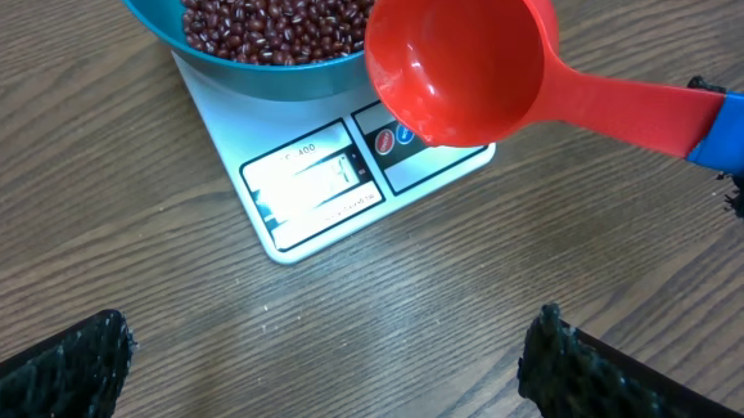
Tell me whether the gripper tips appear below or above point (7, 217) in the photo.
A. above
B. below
B.

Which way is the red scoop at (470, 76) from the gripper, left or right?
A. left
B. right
B.

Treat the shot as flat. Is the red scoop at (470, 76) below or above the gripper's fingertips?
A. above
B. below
A.

